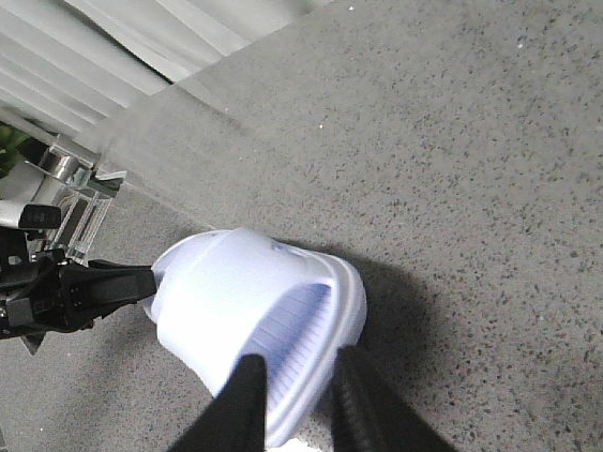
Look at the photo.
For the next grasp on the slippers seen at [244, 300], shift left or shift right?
Left
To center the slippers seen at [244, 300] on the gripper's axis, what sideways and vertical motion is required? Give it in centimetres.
2.8 cm to the left and 5.2 cm down
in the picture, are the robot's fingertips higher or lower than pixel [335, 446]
Higher
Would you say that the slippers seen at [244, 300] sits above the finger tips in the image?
Yes
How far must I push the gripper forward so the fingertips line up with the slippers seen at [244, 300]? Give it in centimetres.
About 14.8 cm
